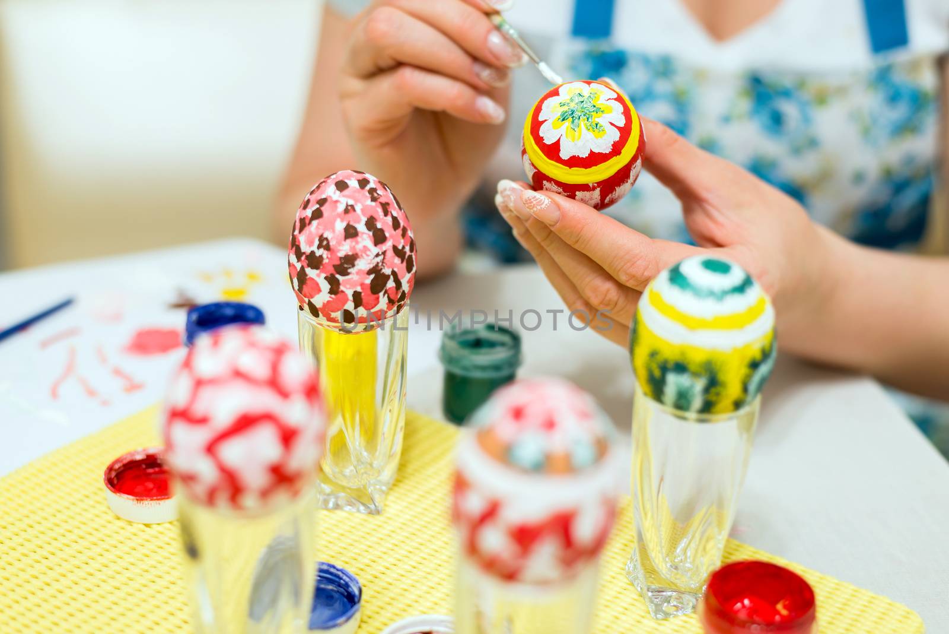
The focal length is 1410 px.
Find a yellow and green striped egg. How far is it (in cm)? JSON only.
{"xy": [702, 337], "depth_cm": 40.7}
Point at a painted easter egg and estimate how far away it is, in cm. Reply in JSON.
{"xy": [536, 483], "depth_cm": 36.3}
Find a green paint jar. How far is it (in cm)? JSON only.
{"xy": [475, 366], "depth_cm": 55.3}
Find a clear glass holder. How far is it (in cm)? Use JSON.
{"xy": [683, 498], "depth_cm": 45.4}
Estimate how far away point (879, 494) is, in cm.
53.4
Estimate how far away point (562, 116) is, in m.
0.493
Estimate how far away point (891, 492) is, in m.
0.535
